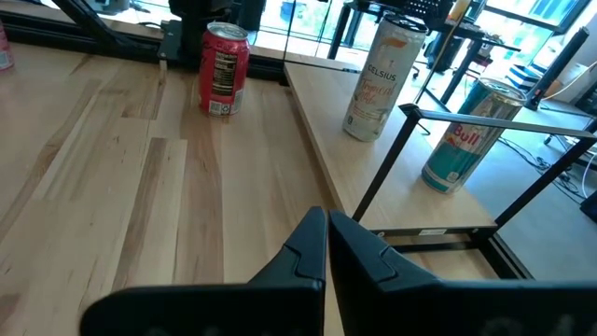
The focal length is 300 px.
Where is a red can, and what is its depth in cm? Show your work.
Pixel: (225, 56)
Edges: (219, 114), (228, 23)
Apparent size = √((228 - 219)² + (114 - 23)²) = 91 px
Real size ≈ 12.6 cm
Depth = focal length × real size / apparent size = 300 × 12.6 / 91 = 41.5 cm
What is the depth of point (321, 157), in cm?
38.1
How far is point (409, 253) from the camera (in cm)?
34.9
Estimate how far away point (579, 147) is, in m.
0.28
